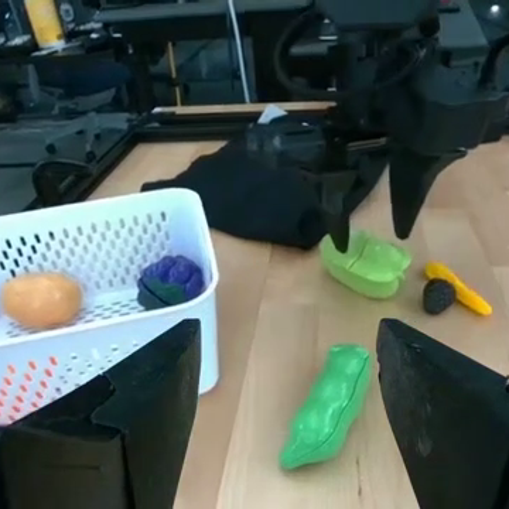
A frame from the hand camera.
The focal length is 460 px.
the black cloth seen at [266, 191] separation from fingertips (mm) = 394
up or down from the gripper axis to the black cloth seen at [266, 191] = down
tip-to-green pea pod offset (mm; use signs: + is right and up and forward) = (34, -106, 111)
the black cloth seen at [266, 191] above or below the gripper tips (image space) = above
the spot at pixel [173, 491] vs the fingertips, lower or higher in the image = lower
